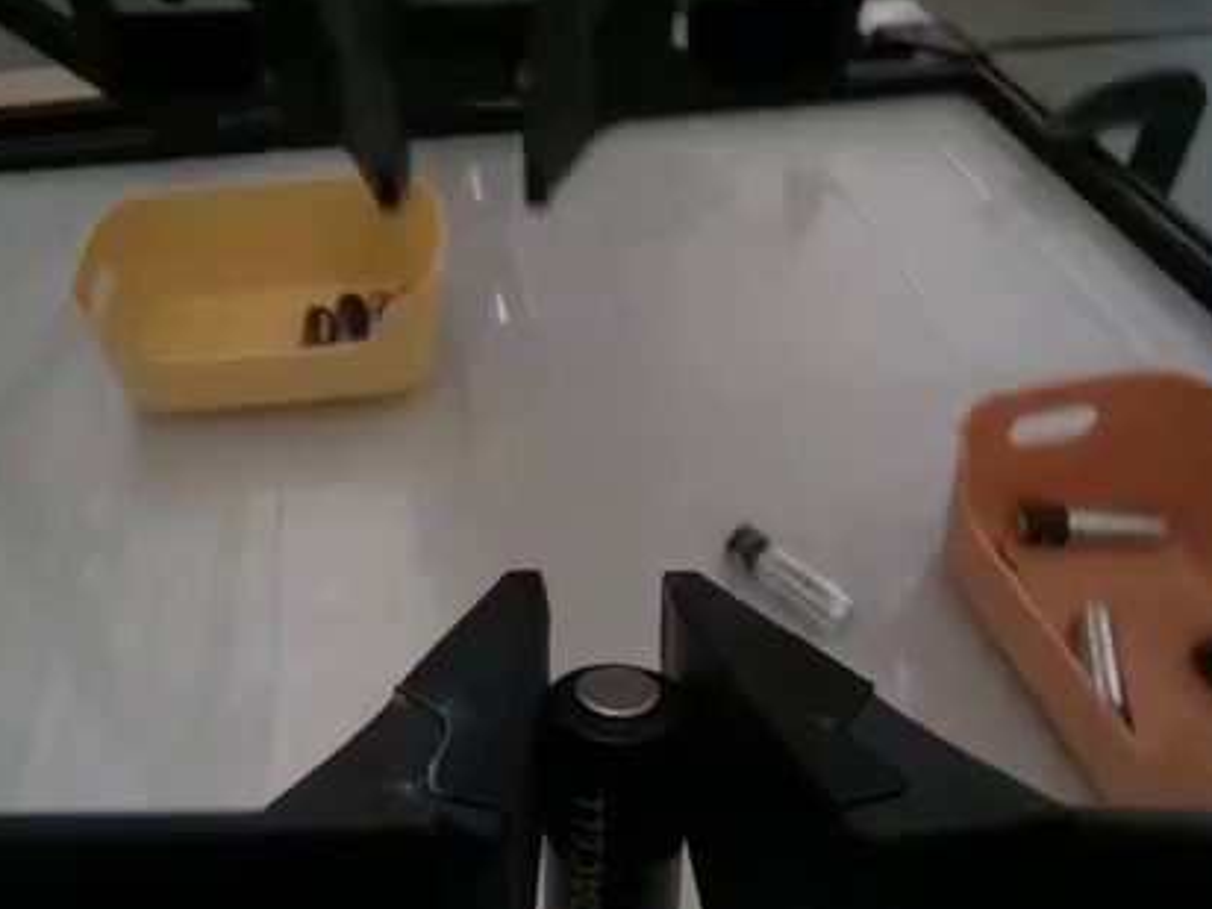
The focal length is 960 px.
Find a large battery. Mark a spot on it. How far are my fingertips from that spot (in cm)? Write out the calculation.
Where the fingertips would meet: pixel (600, 618), depth ≈ 10.9 cm
Large battery: pixel (595, 772), depth ≈ 8.2 cm
Forward = object depth - fingertip depth = 8.2 - 10.9 = -2.7 cm
Right of the fingertips ≈ -0.3 cm
Down from the fingertips ≈ 0.9 cm
Distance = sqrt(forward^2 + right^2 + down^2) = sqrt((-2.7)^2 + (-0.3)^2 + 0.9^2) = 2.9 cm
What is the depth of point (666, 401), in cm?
41.6
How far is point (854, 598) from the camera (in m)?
0.34
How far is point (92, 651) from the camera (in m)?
0.33
